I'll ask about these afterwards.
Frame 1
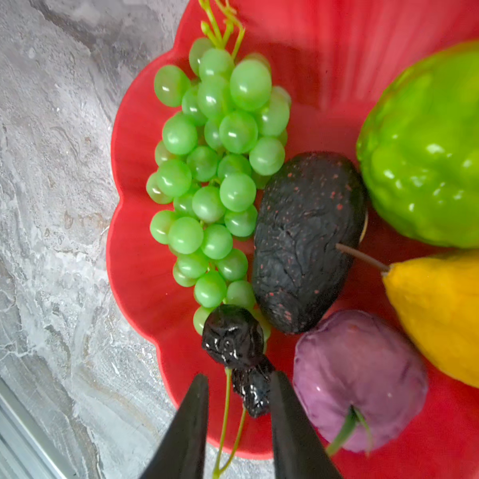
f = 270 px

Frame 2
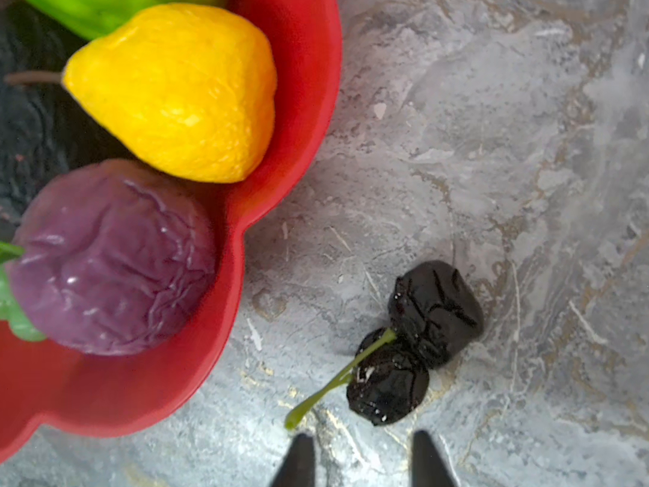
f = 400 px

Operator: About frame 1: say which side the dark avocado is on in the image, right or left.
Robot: Right
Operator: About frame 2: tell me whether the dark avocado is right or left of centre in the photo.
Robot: Left
